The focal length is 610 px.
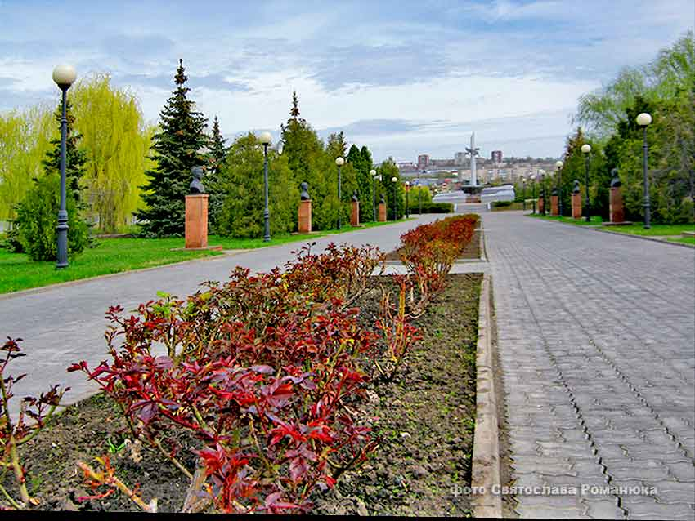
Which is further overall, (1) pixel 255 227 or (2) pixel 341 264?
(1) pixel 255 227

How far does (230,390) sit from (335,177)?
34.0 m

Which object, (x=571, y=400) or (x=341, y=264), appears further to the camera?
(x=341, y=264)

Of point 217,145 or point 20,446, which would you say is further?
point 217,145

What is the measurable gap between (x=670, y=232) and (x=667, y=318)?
16225 mm

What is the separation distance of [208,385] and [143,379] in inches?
17.6

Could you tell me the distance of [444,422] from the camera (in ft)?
11.0

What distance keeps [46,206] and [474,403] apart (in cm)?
1322

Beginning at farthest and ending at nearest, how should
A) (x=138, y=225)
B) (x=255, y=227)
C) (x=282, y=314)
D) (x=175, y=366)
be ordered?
(x=138, y=225) > (x=255, y=227) > (x=282, y=314) > (x=175, y=366)

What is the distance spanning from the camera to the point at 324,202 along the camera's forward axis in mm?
33656

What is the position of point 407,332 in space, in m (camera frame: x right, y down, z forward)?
(0.43, 0.52, 4.35)

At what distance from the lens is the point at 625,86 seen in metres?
40.7

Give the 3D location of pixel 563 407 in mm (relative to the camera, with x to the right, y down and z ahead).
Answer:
(1410, 957, 3945)

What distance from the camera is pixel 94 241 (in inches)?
776

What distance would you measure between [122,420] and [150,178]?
28649 mm

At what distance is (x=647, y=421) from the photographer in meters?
3.64

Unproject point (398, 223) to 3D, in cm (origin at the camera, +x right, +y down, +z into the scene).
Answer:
(377, -274, 4459)

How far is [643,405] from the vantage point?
395 cm

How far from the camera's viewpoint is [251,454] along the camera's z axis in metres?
2.02

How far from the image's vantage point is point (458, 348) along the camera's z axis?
16.9ft

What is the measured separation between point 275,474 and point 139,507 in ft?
2.68

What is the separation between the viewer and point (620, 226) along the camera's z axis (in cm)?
2719

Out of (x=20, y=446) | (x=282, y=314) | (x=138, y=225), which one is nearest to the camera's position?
(x=20, y=446)
